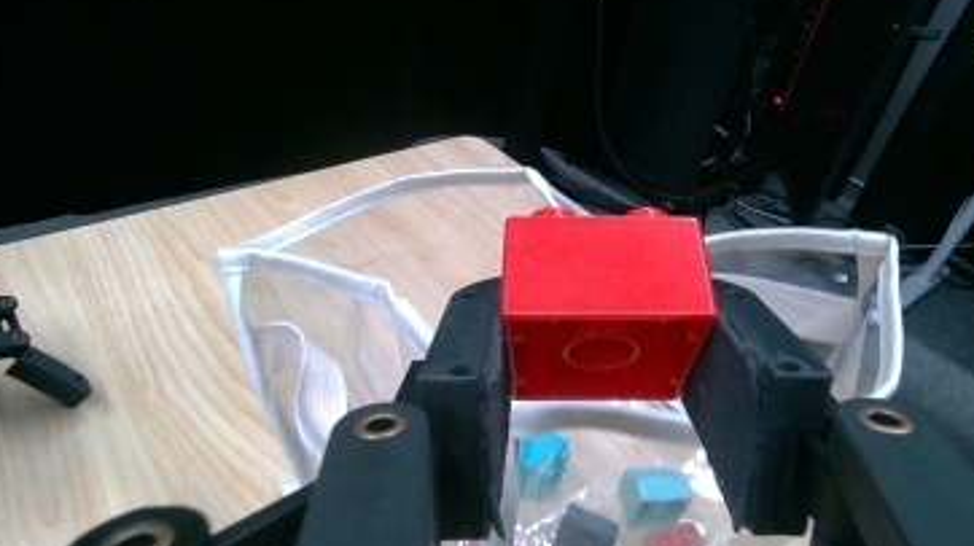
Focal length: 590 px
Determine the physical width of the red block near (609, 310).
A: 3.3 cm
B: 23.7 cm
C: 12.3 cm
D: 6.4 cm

A

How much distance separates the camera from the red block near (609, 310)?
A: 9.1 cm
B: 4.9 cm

A

